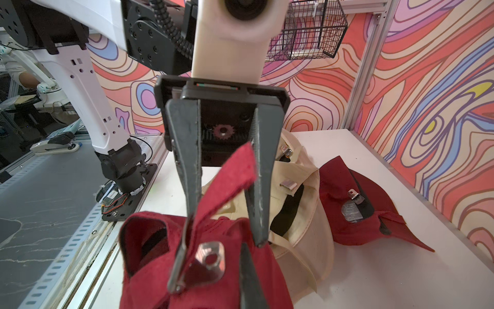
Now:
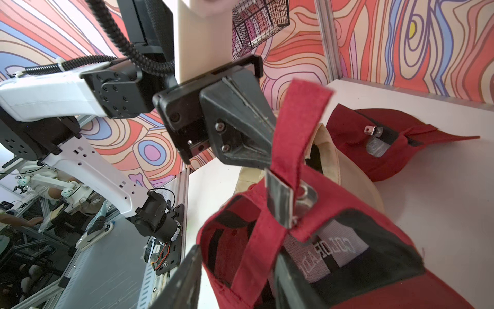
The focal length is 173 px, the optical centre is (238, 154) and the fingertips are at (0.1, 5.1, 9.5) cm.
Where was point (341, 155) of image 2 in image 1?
[319, 203]
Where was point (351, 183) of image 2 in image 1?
[316, 233]
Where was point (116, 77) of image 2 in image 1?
[156, 22]
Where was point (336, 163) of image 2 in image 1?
[312, 211]
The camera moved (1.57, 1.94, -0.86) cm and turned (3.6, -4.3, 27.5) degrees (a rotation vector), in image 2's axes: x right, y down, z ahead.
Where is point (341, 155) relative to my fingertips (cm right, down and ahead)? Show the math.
Match in image 1: (319, 203)
Lens distortion: small, but non-square pixels can throw off triangulation
Depth by eye ~ 29.1 cm
Right of the camera = (x - centre x) * depth / focal length = (341 - 238) * 29.1 / 173 = 17.3 cm
Down from the camera = (y - centre y) * depth / focal length = (155 - 154) * 29.1 / 173 = 0.2 cm
From the fingertips = (right, down, depth) - fingertips = (17.3, 0.2, 29.1) - (0.1, 5.1, 9.5) = (17.2, -4.9, 19.6) cm
Between the fingers? no
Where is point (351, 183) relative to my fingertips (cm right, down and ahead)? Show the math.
Match in image 1: (316, 233)
Lens distortion: small, but non-square pixels can throw off triangulation
Depth by eye ~ 28.4 cm
Right of the camera ~ 18.6 cm
Down from the camera ~ 4.5 cm
From the fingertips = (right, down, depth) - fingertips = (18.6, 4.5, 28.4) - (0.1, 5.1, 9.5) = (18.5, -0.6, 18.9) cm
Between the fingers? no
